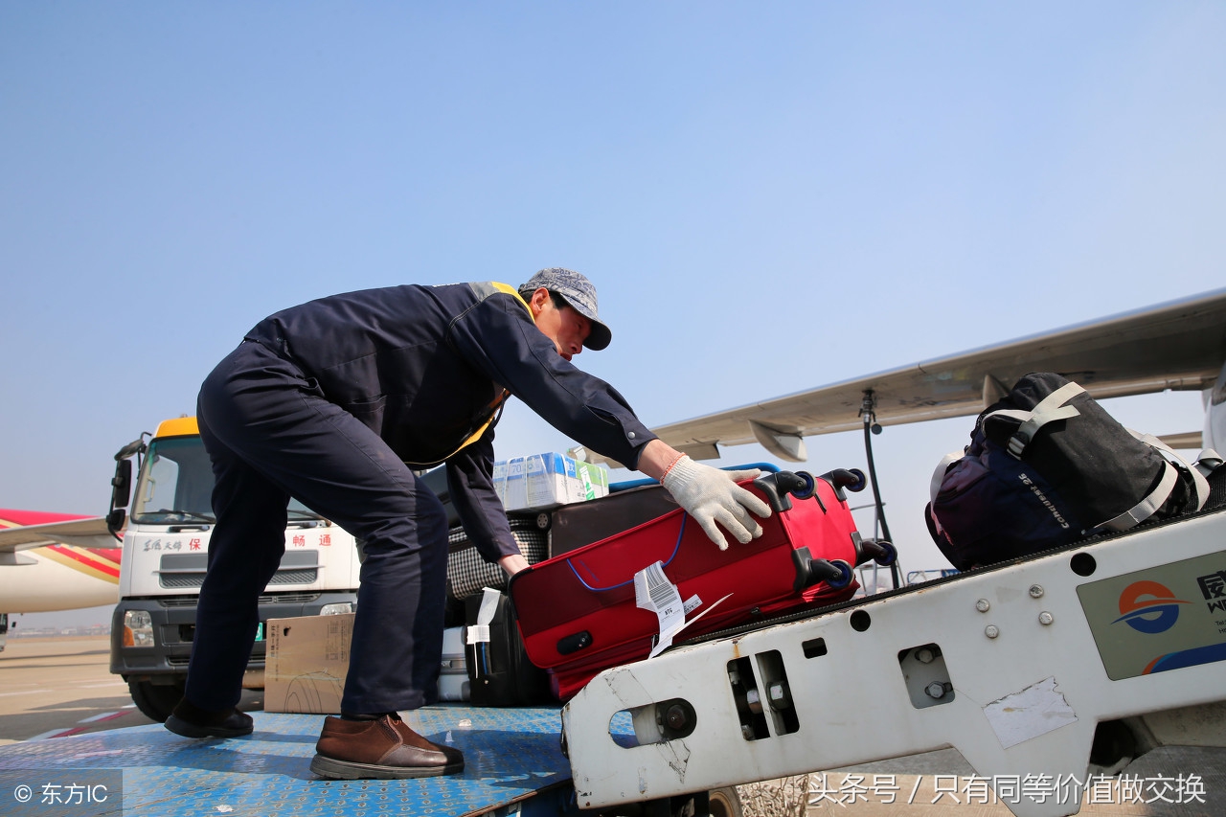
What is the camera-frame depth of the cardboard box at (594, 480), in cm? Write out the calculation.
Opposite edges: (587, 462), (587, 500)
Actual size across the line of sight ≈ 26.0 cm
Size in the image = 500 - 462 = 38 px
Focal length ≈ 710 px
Distance from the camera = focal length * actual size / size in the image = 710 * 26.0 / 38 = 485.8 cm
